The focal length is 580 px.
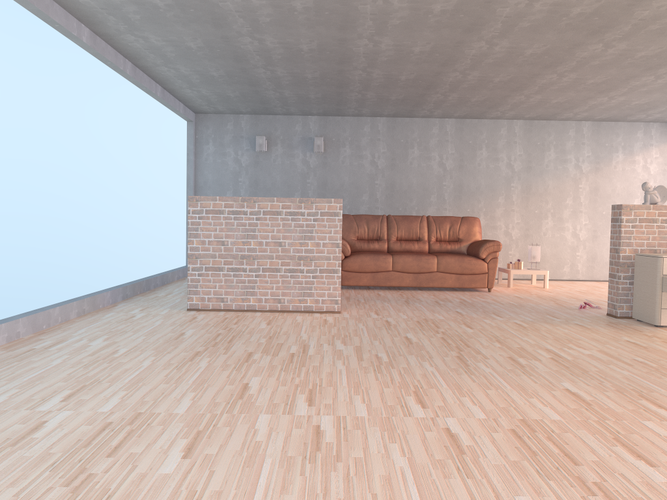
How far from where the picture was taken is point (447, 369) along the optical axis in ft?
11.0

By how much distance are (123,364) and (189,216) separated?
2.20 metres

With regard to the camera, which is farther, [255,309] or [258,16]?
[255,309]

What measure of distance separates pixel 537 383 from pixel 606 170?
6.91 metres

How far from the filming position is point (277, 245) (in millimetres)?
5303

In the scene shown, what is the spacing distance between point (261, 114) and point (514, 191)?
408 centimetres

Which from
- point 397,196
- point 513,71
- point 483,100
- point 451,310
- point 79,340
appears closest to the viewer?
point 79,340

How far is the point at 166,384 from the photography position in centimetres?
293

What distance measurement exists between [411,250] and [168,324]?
401 cm

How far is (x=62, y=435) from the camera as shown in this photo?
7.26 feet

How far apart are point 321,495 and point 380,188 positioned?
7.39m

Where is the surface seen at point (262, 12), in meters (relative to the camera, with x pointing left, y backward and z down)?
(0.55, -4.52, -1.86)

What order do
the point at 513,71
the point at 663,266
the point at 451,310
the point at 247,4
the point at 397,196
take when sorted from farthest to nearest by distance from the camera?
the point at 397,196 → the point at 513,71 → the point at 451,310 → the point at 663,266 → the point at 247,4

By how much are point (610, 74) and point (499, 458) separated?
539cm

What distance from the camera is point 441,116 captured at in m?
8.74

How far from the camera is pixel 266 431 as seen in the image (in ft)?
7.53

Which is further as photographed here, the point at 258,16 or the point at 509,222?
the point at 509,222

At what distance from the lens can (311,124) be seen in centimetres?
887

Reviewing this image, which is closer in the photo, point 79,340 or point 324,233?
point 79,340

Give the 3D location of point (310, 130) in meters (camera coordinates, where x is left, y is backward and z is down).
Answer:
(0.36, -8.88, -1.84)

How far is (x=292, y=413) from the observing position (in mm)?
2530

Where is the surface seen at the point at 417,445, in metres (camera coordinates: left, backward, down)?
(-0.32, -2.18, 0.74)

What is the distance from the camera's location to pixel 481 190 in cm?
893
